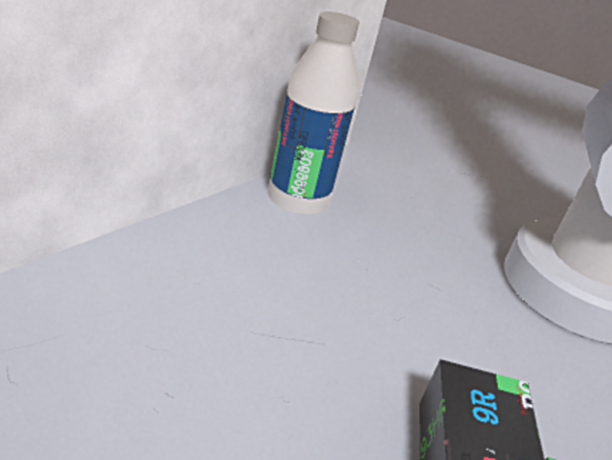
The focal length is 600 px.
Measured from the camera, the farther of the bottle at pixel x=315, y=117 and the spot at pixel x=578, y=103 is the spot at pixel x=578, y=103.
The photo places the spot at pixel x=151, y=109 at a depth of forty centimetres.
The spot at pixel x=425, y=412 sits thirty-four centimetres from the camera.
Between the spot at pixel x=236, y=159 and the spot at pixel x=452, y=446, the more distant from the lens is the spot at pixel x=236, y=159.
